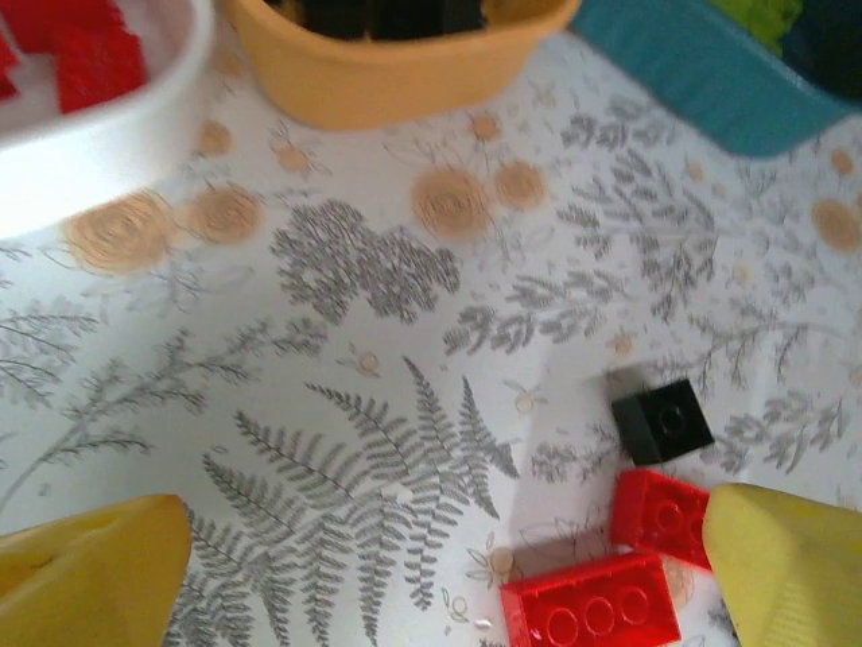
Based on the photo, which is closer to the gripper's fingertips: the dark teal tray @ <714, 74> or the orange tray @ <333, 84>? Format: JSON

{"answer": "orange tray"}

Name the horizontal side of the white tray @ <63, 165>, as seen in the picture, where the gripper is. Format: JSON

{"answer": "right"}

In camera depth, does carrying the dark teal tray @ <714, 74> to the white tray @ <63, 165> take it farther from the lens or closer to the lens? Format: JSON

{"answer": "closer"}

Which vertical direction in the image should the gripper move in to avoid contact with the white tray @ <63, 165>? Format: JSON

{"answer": "down"}

